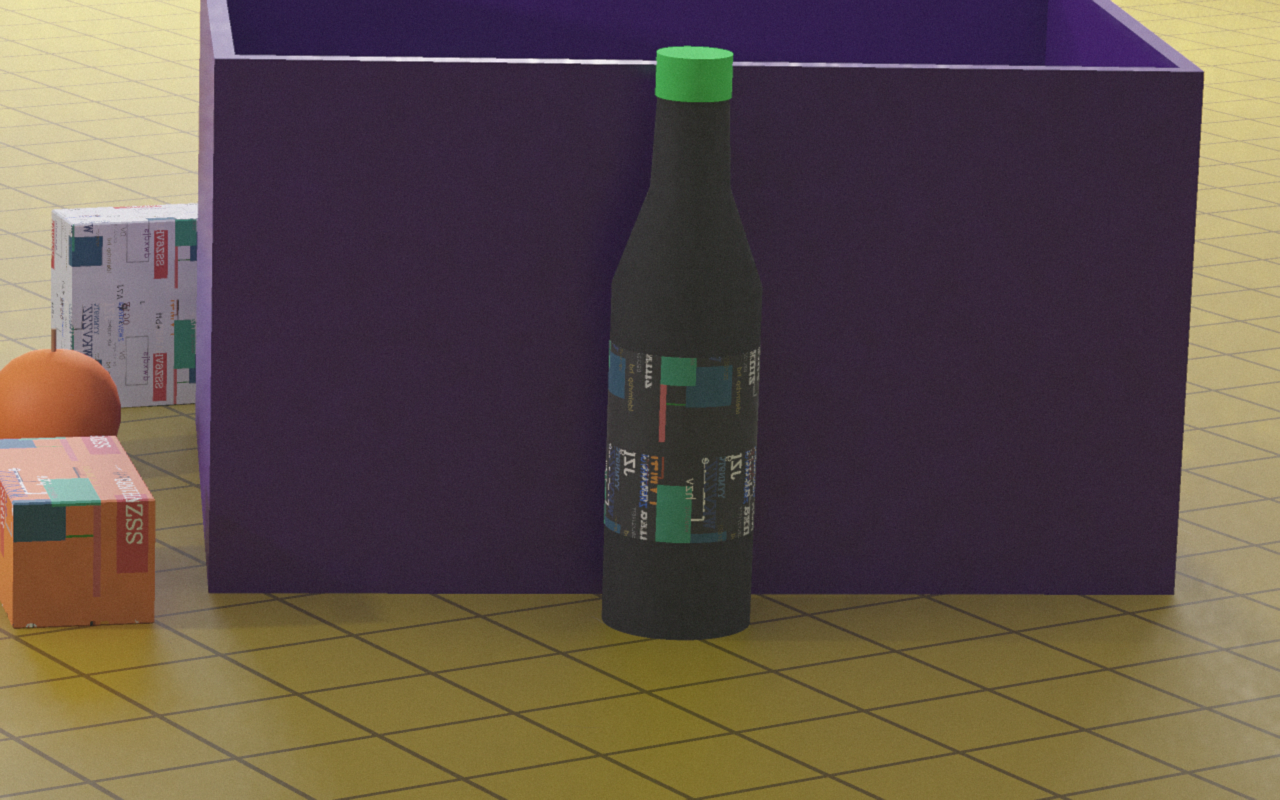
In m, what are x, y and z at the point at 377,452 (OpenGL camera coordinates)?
(-0.106, -0.021, -1.975)

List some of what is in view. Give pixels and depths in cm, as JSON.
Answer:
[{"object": "box", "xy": [75, 534], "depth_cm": 191.8}]

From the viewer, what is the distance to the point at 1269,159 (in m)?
3.029

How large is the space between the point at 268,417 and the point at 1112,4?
0.440 m

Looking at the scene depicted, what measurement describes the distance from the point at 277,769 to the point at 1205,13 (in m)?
1.988

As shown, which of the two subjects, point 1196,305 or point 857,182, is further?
point 1196,305

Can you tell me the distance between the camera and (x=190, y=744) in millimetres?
1781

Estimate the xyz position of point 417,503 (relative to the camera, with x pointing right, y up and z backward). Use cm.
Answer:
(-9.0, -4.2, -198.1)

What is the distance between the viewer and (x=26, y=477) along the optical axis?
6.394 feet

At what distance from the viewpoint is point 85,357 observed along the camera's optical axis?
84.87 inches

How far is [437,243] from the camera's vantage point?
1957mm

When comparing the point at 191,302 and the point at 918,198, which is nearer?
the point at 918,198

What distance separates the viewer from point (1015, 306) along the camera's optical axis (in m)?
1.989

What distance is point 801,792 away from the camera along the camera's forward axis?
1748 mm

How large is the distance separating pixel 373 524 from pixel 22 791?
0.296 metres

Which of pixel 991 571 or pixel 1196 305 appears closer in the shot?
pixel 991 571

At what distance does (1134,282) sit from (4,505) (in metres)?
0.467

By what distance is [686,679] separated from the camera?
188.2 centimetres
